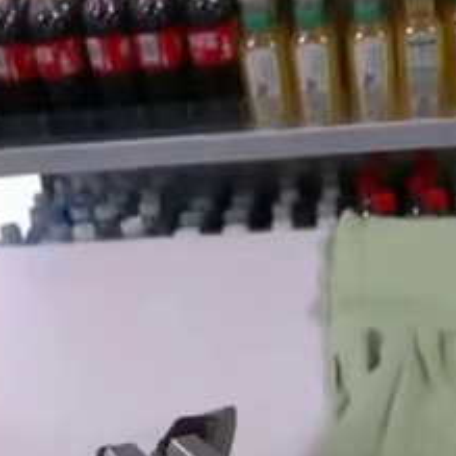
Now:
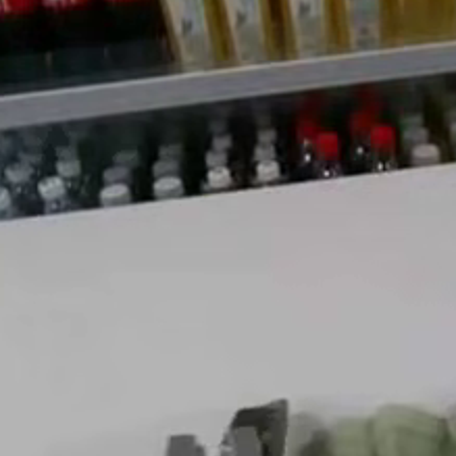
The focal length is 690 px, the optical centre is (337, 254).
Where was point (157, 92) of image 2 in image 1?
[233, 146]
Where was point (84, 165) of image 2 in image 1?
[163, 207]
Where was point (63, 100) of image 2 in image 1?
[149, 149]
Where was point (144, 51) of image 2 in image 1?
[224, 109]
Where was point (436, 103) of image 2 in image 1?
out of view
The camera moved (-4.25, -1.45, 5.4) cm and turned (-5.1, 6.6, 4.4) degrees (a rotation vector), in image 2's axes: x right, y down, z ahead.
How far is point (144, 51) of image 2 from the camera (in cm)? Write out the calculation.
In image 1: (224, 109)
Lens distortion: small
With the camera's turn undone = (224, 109) rotated by (5.1, -6.6, -4.4) degrees = (123, 51)
Shift in x = 123 - 144 = -21 px
Pixels from centre = 123 - 337 = -214 px
Depth = (focal length · move right - pixels from centre · move ahead) / shift = (690 · (-4.25) - (-214) · 5.4) / (-21) = (-2932.5 - (-1155.6)) / (-21) = -1776.9 / (-21) = 84.6 cm
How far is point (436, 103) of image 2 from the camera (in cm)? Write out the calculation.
In image 1: out of view, so can't triangulate
Estimated depth ≈ 110.4 cm
